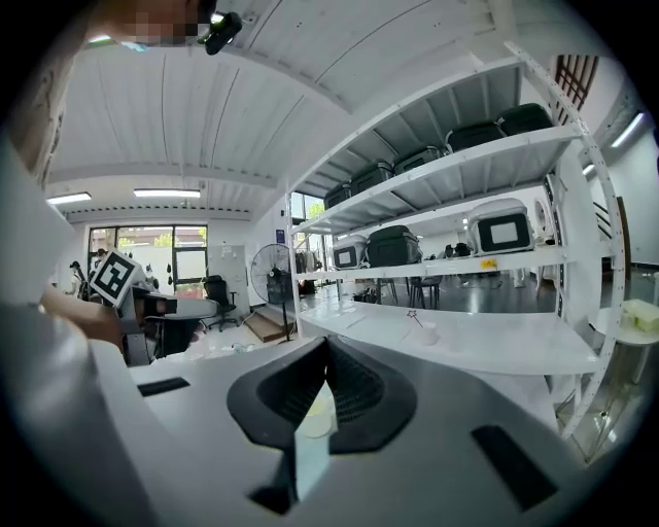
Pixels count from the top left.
Question: Which sits in front relative to the camera, the spot at x=200, y=256 or the spot at x=330, y=140?
Answer: The spot at x=330, y=140.

Question: What's the depth of the spot at x=255, y=308 in this frame?
Answer: 12.1 ft.

Question: how far is the spot at x=354, y=236 from the spot at x=275, y=236 in real life
Answer: 13.5 ft.

